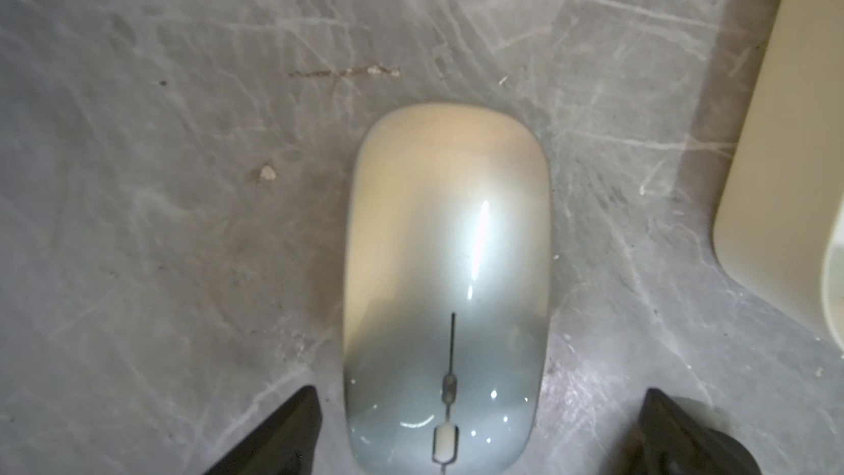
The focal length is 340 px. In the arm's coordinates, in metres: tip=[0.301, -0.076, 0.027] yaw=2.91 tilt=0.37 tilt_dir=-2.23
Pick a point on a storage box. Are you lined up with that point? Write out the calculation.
Storage box: pixel (766, 155)
Going straight down, the gripper lands at: (474, 407)
Error right in the picture ≈ 0.089 m
Error up in the picture ≈ 0.065 m
Picture right, in the arm's axes = (cos(yaw), sin(yaw)) = (cos(2.91), sin(2.91)) = (-0.973, 0.230)
Picture up, in the arm's axes = (-sin(yaw), cos(yaw)) = (-0.230, -0.973)
Move = error right × picture right + error up × picture up = 0.089 × (-0.973, 0.230) + 0.065 × (-0.230, -0.973) = (-0.102, -0.043) m
New position = tip + move = (0.301, -0.076) + (-0.102, -0.043) = (0.199, -0.119) m
Distance to move = √((-0.102)² + (-0.043)²) = 0.111 m
Lined up (within 0.02 m)? 0.111 ≥ 0.02, so no
